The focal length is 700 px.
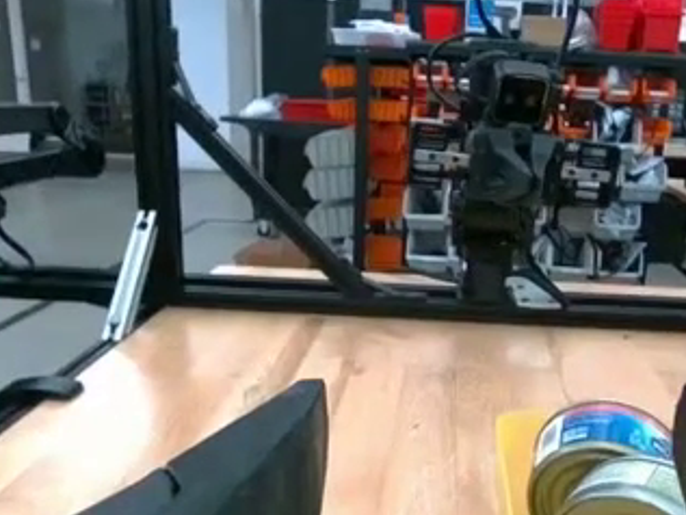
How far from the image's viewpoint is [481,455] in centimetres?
48.2

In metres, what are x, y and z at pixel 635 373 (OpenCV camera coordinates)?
(0.273, 0.108, 0.621)

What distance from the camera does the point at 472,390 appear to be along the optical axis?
0.587m

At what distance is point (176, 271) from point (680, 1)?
6.620 ft

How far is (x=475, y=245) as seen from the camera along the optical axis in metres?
0.752

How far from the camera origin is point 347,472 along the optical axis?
0.464 metres

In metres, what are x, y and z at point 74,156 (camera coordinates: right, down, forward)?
(-0.335, -0.126, 0.941)

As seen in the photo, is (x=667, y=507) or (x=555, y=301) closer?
(x=667, y=507)

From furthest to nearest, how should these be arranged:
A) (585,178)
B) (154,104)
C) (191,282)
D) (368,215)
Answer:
(368,215), (191,282), (154,104), (585,178)

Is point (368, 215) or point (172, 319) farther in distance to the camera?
point (368, 215)

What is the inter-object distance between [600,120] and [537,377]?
6.018 feet

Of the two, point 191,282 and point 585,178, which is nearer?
point 585,178

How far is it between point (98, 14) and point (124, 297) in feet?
15.399

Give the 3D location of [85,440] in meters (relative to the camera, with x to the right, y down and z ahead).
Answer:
(-0.180, 0.130, 0.515)

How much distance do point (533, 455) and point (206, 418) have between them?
0.273m

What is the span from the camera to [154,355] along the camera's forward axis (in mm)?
669

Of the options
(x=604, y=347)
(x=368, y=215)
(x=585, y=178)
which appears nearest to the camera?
(x=585, y=178)

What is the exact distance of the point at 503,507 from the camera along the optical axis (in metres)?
0.420

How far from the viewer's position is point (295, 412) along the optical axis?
92 mm

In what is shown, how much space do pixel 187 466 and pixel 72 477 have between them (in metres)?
0.438

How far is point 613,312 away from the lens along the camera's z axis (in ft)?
2.420

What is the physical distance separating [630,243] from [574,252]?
0.666 feet

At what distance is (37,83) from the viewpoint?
4.959m
